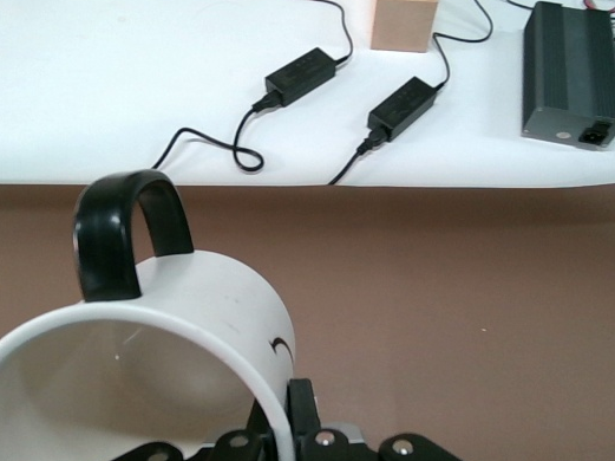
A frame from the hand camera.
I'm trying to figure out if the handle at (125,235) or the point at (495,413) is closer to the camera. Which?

The handle at (125,235) is closest.

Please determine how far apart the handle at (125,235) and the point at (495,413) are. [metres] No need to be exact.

About 0.45 m.

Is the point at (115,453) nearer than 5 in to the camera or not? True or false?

false

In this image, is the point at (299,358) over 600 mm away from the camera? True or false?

false

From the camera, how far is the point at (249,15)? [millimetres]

About 789 mm.

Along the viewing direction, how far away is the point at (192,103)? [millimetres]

Estimated at 688 mm.

